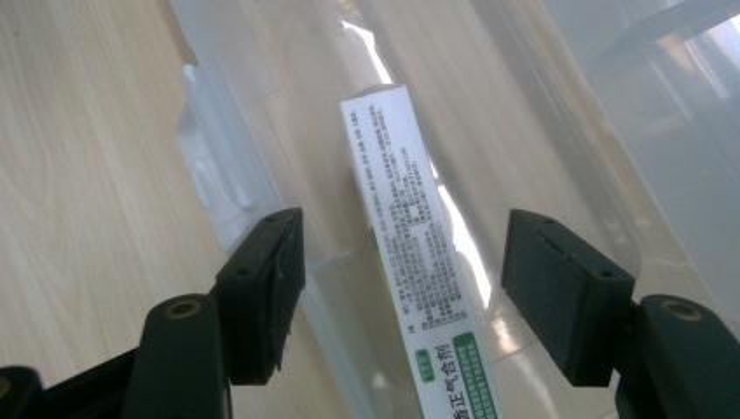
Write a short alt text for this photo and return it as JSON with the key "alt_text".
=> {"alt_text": "A slim white and green carton with Chinese text lies in a clear plastic bin between black gripper fingers."}
Compute the depth of the surface at column 533, row 147 in camera coordinates. Give it in m.
=> 0.244 m
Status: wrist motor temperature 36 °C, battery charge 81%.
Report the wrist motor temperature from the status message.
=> 36 °C
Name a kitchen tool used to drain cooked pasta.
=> A colander
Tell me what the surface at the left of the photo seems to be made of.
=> It seems to be made of light-coloured wood or a wood-look laminate.
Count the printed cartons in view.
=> There is one printed carton in view.
